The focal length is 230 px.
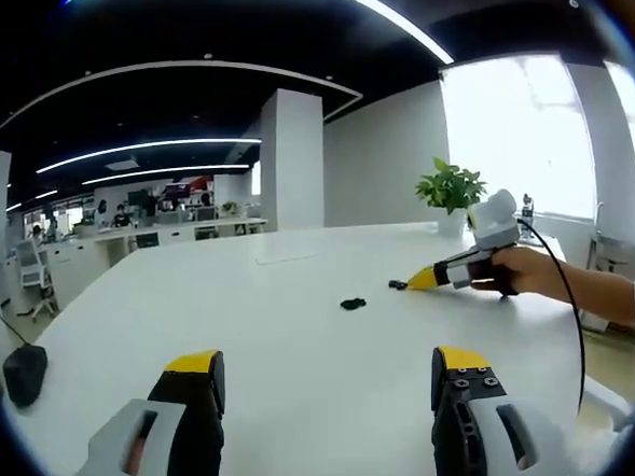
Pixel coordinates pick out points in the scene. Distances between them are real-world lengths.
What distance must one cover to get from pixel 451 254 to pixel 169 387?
64.6cm

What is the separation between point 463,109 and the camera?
1959 millimetres

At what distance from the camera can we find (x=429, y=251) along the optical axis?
59.6 cm

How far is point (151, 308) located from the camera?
237 mm

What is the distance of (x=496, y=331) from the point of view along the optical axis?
0.174 m

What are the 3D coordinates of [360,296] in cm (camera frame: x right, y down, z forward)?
(6.1, 8.3, 31.2)

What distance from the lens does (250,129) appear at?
421.6 centimetres

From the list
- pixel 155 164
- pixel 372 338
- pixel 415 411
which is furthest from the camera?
pixel 155 164

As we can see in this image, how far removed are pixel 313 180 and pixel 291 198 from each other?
454 millimetres

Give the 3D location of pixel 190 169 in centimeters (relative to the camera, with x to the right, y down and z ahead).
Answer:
(-320.6, -175.7, 496.3)

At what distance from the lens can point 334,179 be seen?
404.6 cm

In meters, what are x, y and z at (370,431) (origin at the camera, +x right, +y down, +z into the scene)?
(0.030, 0.110, 0.093)

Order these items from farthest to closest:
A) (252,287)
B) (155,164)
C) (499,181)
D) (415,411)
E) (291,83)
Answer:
(155,164) > (291,83) > (499,181) > (252,287) > (415,411)

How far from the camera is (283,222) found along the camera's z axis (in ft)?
10.655

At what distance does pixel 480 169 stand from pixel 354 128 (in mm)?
2199

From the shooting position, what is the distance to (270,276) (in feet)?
1.357

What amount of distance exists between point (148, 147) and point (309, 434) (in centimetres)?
562.0

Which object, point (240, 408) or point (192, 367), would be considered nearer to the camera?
point (192, 367)

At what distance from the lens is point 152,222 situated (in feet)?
7.723

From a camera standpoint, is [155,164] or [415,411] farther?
[155,164]

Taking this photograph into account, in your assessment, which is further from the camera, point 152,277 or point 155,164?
point 155,164

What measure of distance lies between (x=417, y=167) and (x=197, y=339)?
2.949 meters

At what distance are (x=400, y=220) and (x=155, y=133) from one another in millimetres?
4886
